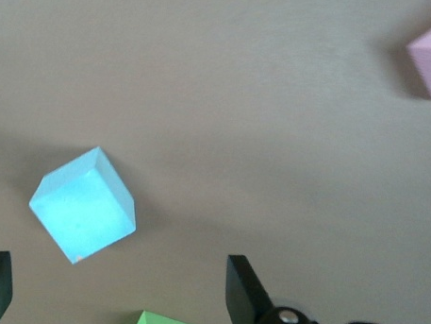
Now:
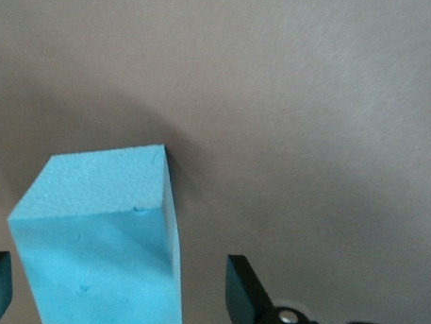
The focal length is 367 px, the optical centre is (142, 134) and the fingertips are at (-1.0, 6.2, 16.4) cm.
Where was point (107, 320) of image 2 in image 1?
[97, 238]
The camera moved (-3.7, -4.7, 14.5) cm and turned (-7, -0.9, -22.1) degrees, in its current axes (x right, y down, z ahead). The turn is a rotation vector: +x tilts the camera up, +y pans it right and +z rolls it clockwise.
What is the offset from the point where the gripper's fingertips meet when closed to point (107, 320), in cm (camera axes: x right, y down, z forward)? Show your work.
Match in image 1: (97, 238)
Lens distortion: small
Without the rotation = (97, 238) rotated by (7, 0.9, 22.1) degrees = (77, 169)
Shift in y = 169 - 320 = -151 px
Pixels from centre = 169 - 134 = 35 px
Depth = (focal length · move down - pixels from centre · move ahead) / shift = (367 · (-4.7) - 35 · 14.5) / (-151) = (-1724.9 - 507.5) / (-151) = -2232.4 / (-151) = 14.8 cm
Right of the camera = (x - centre x) · depth / focal length = (107 - 142) · 14.8 / 367 = -1.4 cm
Down from the camera = (y - centre y) · depth / focal length = (320 - 134) · 14.8 / 367 = 7.5 cm
Offset = (right, down, depth) - fingertips = (-1.4, 7.5, 14.8) - (-1.0, 6.2, 16.4) = (-0.4, 1.3, -1.6) cm
Between the fingers? maybe
